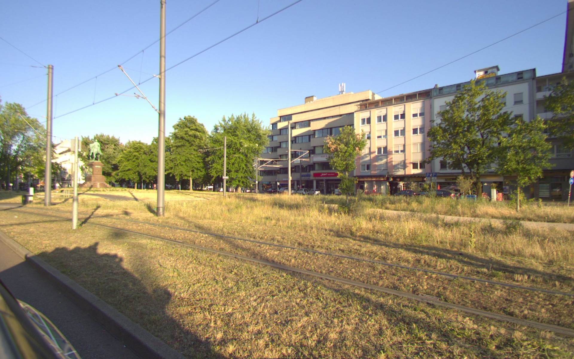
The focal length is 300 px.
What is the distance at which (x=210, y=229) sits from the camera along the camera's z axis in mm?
10876

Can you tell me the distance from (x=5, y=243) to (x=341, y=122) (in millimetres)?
64992

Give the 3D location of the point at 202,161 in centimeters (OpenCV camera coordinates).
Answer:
(-1758, -352, 6557)

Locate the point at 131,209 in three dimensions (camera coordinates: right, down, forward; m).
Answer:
(-10.45, 2.07, 20.72)

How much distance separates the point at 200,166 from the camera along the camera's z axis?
212 ft

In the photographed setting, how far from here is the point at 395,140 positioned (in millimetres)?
53861

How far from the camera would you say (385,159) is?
181 feet

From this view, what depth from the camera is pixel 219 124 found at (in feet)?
192

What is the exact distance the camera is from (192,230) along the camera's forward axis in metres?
10.9

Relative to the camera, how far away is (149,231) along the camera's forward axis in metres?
10.5

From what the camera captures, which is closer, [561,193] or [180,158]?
[561,193]

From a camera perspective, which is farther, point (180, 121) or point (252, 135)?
point (180, 121)

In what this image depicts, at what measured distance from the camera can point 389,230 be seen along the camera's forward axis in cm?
1091

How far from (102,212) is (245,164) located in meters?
40.5

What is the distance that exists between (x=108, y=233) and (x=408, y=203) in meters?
18.3

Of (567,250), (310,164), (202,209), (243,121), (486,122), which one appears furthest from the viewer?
(310,164)

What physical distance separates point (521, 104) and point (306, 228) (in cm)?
4682

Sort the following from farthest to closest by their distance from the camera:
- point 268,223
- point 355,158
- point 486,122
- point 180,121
point 180,121 → point 486,122 → point 355,158 → point 268,223

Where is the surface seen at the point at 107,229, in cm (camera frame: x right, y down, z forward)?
(-663, 187, 1128)

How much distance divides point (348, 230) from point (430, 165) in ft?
148

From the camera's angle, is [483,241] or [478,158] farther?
[478,158]

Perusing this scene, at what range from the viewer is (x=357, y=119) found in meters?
58.9

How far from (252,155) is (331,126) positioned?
2093cm
